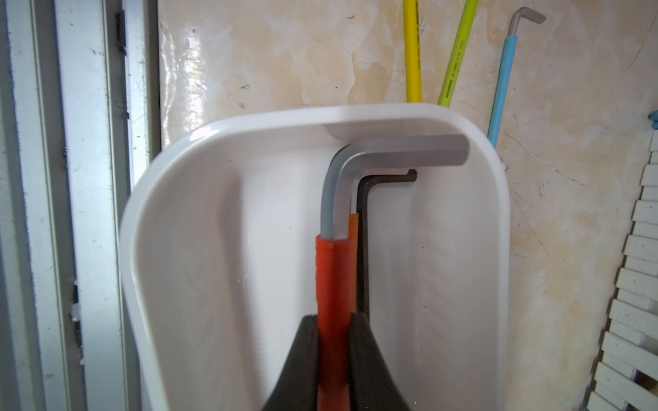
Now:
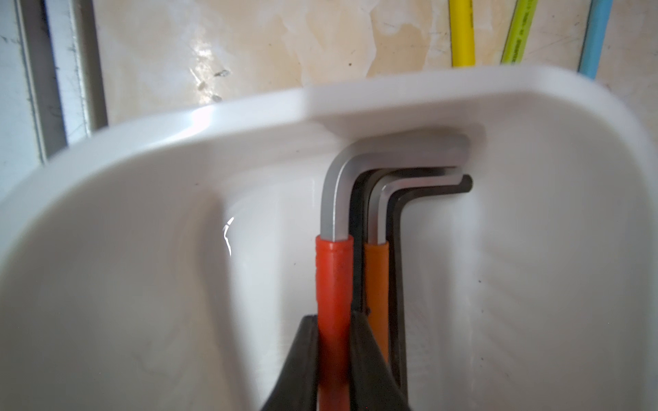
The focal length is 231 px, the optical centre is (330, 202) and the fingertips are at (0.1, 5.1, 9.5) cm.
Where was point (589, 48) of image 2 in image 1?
[499, 89]
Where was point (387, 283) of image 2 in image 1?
[356, 242]
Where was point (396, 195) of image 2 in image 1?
[365, 179]
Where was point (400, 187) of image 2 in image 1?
[368, 174]
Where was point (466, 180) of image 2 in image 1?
[412, 173]
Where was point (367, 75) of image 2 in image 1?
[348, 95]
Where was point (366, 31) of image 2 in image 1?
[348, 65]
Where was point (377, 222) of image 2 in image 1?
[350, 198]
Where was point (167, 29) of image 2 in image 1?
[209, 54]
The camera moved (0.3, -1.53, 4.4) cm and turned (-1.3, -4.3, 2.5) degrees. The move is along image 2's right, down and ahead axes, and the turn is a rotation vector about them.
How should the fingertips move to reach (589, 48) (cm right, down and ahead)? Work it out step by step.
In image 1: (499, 89)
Lens distortion: small
With the camera's turn undone = (499, 89) rotated by (1.3, 4.3, -2.5) degrees = (524, 67)
Parallax in x = 524 − 589 = -65 px
Pixels from centre = 524 − 330 = 194 px
Depth = (focal length × move right − pixels from centre × move ahead) / parallax = (231 × 0.3 − 194 × 4.4) / (-65) = (69.3 − 853.6) / (-65) = -784.3 / (-65) = 12.1 cm
Right of the camera ≈ 13.7 cm
Down from the camera ≈ -7.6 cm
Offset = (right, down, depth) − fingertips = (13.7, -7.6, 12.1) − (0.1, 5.1, 9.5) = (13.6, -12.7, 2.6) cm
Between the fingers? no
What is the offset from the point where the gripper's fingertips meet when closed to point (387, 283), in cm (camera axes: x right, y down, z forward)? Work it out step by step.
In image 1: (356, 242)
Lens distortion: small
With the camera's turn undone = (356, 242) rotated by (1.3, 4.3, -2.5) degrees = (375, 235)
Parallax in y = 235 − 283 = -48 px
Pixels from centre = 235 − 202 = 33 px
Depth = (focal length × move down − pixels from centre × move ahead) / parallax = (231 × (-1.53) − 33 × 4.4) / (-48) = (-353.43 − 145.2) / (-48) = -498.63 / (-48) = 10.4 cm
Right of the camera ≈ 2.6 cm
Down from the camera ≈ 3.4 cm
Offset = (right, down, depth) − fingertips = (2.6, 3.4, 10.4) − (0.1, 5.1, 9.5) = (2.5, -1.7, 0.9) cm
Between the fingers? no
